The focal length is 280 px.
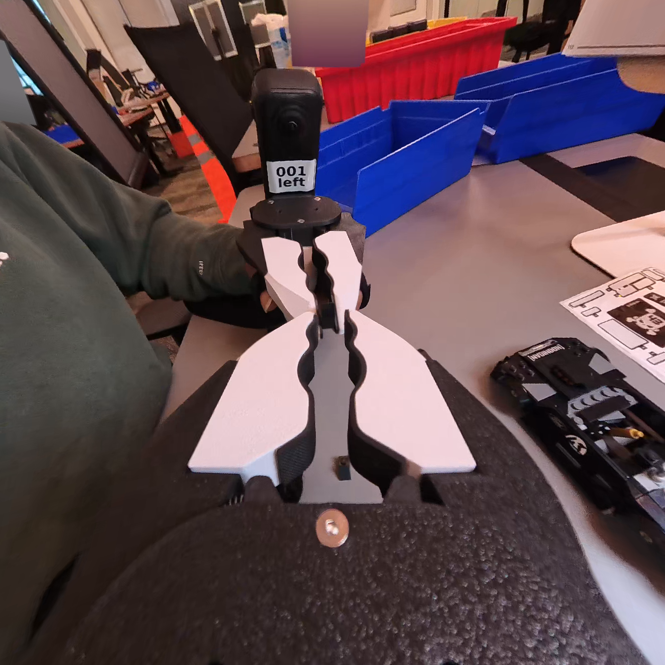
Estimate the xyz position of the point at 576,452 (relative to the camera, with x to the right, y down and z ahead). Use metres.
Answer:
(0.159, 0.078, 0.182)

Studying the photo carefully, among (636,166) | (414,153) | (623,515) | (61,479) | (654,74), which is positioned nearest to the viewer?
(623,515)

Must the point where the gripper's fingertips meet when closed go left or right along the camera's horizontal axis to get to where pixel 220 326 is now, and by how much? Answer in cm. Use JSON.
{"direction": "left", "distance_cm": 14.4}

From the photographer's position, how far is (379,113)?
54.8 cm

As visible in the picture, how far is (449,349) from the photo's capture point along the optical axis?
0.270m

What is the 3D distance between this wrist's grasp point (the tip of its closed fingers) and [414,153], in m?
0.358

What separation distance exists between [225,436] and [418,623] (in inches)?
2.04

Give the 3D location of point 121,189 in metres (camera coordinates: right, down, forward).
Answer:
(-0.256, -0.173, 0.338)

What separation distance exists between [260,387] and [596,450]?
20.8cm

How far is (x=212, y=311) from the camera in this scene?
366 millimetres

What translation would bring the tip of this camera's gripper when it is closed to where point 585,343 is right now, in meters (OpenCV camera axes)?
(0.225, 0.018, 0.103)

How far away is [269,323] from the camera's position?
1.098 feet

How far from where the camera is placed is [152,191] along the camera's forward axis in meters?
3.489

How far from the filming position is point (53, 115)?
227.0 cm

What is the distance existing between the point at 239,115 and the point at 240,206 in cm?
73.8

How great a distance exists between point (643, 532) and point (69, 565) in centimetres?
35.0

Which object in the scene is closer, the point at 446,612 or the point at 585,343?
the point at 446,612

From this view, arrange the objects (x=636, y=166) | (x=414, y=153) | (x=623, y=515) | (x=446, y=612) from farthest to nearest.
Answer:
1. (x=636, y=166)
2. (x=414, y=153)
3. (x=623, y=515)
4. (x=446, y=612)

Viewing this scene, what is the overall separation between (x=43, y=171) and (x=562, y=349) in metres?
0.494

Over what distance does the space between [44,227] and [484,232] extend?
481 mm

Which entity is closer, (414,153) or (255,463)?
(255,463)

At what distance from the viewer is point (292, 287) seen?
0.563 feet

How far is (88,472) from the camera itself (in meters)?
0.202

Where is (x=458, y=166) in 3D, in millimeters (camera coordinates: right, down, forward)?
(211, -279, 469)

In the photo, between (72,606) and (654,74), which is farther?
(654,74)

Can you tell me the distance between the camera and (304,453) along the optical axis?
0.072 m

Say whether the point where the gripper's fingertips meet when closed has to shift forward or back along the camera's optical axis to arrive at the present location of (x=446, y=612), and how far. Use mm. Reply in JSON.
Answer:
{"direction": "back", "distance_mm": 104}
